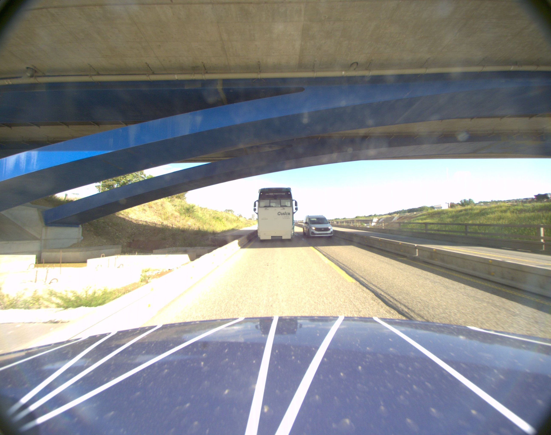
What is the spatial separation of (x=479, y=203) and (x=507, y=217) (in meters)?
21.6

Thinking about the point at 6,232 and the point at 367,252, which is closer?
the point at 367,252

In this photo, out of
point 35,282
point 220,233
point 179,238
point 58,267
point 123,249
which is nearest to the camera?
point 35,282

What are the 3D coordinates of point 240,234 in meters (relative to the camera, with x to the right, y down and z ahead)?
(-4.04, 1.68, 21.59)

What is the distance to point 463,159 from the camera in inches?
662

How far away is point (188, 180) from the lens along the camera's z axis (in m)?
12.2

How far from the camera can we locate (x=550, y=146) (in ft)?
41.2

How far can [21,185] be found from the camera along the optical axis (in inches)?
292

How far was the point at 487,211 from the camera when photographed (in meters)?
44.0

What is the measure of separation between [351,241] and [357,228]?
18.7m

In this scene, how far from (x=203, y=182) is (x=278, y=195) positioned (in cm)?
509

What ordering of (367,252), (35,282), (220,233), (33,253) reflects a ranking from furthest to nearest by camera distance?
(220,233) > (33,253) > (367,252) > (35,282)

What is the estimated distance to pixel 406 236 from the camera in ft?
58.1

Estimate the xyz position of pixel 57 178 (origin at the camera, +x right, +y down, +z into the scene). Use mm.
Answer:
(-8743, -1635, 7732)

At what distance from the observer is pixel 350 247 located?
10527mm

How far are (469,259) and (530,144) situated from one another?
487 inches

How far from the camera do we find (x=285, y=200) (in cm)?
1339

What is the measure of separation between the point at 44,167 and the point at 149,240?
1214 centimetres

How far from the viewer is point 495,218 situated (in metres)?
40.0

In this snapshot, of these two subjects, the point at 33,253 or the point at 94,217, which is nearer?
the point at 33,253

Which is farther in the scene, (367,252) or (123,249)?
(123,249)

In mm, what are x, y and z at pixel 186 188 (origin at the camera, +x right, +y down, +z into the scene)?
(-6195, -2122, 13324)

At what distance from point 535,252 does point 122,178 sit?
63.6 ft
